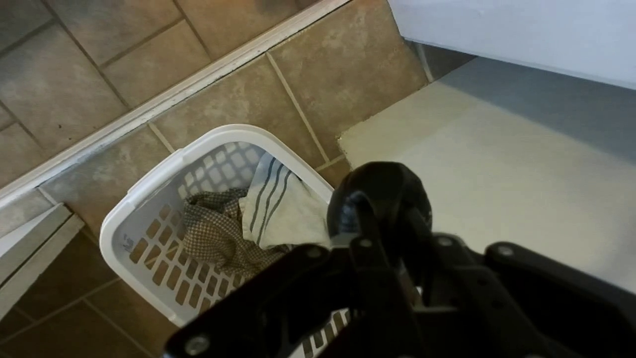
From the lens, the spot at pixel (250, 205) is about 82.9 centimetres away.
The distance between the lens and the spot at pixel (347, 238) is 14.3 centimetres.
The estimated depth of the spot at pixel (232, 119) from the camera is 82.5 centimetres.
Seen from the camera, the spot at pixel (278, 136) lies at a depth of 85.8 centimetres.
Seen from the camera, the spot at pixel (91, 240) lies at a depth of 87.2 centimetres.
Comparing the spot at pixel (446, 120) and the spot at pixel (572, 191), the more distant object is the spot at pixel (446, 120).
